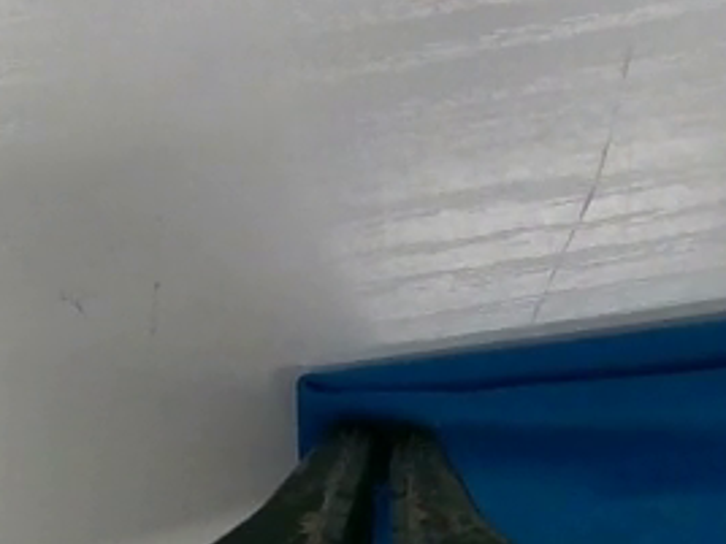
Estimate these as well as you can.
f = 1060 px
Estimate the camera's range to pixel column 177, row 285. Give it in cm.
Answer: Maybe 13.7 centimetres.
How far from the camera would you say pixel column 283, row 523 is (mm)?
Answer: Maybe 103 millimetres.
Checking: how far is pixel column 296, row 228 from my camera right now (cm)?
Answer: The camera is 13.7 centimetres from pixel column 296, row 228.
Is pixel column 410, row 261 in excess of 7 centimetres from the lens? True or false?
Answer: true
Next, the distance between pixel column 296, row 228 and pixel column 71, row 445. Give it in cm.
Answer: The distance is about 4.2 centimetres.
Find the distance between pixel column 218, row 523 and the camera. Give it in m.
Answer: 0.152 metres, roughly.
